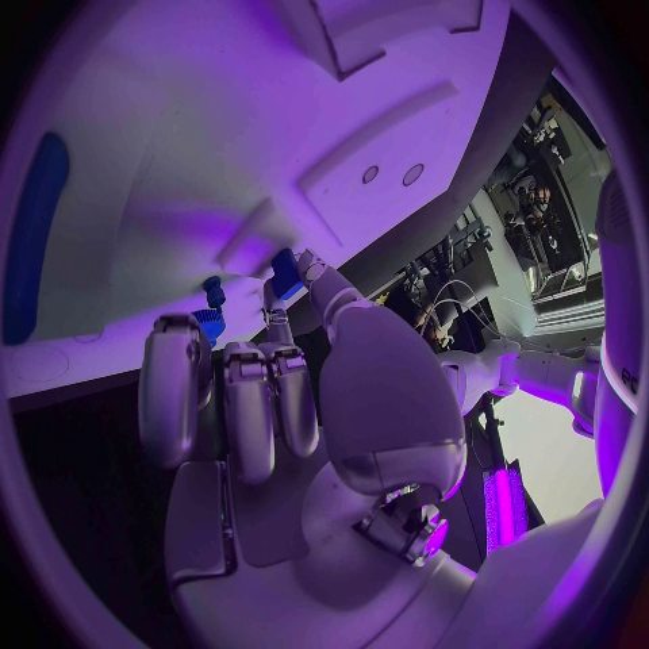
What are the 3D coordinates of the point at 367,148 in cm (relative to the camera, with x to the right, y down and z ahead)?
(2.6, -7.8, 8.1)

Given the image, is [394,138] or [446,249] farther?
[446,249]

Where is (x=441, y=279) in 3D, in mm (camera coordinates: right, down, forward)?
(524, -156, 671)

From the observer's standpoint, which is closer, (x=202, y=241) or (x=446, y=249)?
(x=202, y=241)

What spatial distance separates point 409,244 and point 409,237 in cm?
4.5

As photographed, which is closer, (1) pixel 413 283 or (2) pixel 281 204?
(2) pixel 281 204

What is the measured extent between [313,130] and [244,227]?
58mm

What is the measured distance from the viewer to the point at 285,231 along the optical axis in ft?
0.38

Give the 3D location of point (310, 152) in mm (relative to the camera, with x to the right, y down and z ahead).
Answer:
(-5, -70, 77)

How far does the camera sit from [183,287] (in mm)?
106

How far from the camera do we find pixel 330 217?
124 mm

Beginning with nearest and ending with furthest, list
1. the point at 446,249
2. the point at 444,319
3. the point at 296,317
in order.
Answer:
1. the point at 296,317
2. the point at 446,249
3. the point at 444,319

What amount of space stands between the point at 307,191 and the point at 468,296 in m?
1.52

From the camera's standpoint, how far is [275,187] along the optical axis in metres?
0.09

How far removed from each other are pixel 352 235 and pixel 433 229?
301 mm

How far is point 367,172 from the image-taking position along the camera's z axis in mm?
98

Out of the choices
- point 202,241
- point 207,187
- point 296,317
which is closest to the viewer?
point 207,187

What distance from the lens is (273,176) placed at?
3.12 inches

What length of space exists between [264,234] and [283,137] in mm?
50

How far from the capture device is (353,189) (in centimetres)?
10.9

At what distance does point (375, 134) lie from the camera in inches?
2.99

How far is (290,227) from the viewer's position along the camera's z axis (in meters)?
0.12

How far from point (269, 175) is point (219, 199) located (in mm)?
26
